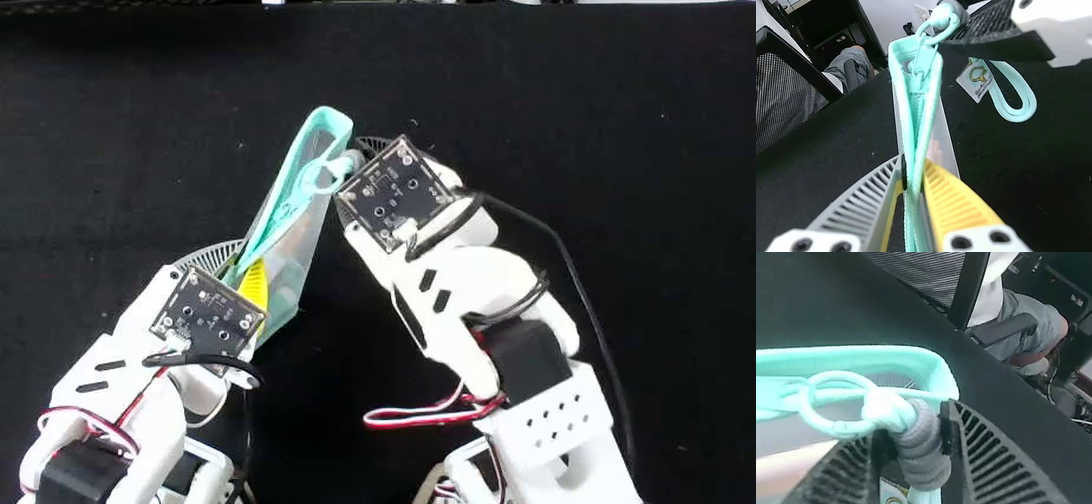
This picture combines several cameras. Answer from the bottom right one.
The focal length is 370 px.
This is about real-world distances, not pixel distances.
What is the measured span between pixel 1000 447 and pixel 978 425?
13 mm

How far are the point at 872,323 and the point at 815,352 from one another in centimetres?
32.6

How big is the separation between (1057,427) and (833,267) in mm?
364

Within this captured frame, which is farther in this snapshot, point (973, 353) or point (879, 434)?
point (973, 353)

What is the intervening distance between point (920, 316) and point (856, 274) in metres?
0.107

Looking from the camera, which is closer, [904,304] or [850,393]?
[850,393]

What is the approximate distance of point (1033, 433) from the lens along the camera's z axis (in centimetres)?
43.2

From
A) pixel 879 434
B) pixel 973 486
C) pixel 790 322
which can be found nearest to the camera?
pixel 973 486

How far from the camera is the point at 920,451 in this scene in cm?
12.7

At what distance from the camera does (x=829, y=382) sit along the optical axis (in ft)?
0.450

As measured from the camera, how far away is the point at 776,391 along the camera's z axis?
0.125 metres

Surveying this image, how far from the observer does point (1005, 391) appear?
463 millimetres

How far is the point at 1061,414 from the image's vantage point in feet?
1.538

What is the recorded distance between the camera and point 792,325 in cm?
41.5

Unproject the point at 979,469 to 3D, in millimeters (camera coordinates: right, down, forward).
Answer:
(16, 26, 102)

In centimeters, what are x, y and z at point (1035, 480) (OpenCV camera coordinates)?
(2.9, 2.7, 9.5)

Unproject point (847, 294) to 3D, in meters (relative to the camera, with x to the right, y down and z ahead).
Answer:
(-0.098, -0.108, 0.480)

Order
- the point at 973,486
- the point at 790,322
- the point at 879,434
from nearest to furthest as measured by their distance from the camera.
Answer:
1. the point at 973,486
2. the point at 879,434
3. the point at 790,322

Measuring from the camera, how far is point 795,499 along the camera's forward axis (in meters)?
0.095

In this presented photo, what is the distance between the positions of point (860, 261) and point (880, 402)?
455mm

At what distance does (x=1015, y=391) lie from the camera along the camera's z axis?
0.468m

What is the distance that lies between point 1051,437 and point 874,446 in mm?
366

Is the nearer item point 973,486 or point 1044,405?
point 973,486
